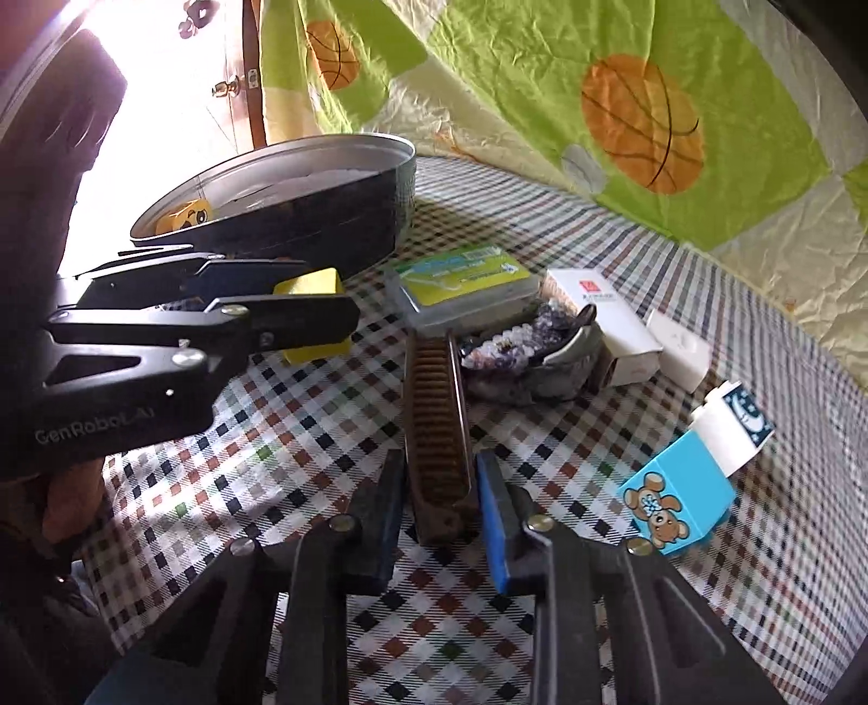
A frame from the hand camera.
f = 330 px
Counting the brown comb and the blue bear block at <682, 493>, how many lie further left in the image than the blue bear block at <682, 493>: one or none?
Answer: one
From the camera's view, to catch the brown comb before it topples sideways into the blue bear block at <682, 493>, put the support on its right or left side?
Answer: right
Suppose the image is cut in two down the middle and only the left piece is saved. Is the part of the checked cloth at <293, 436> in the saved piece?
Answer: yes
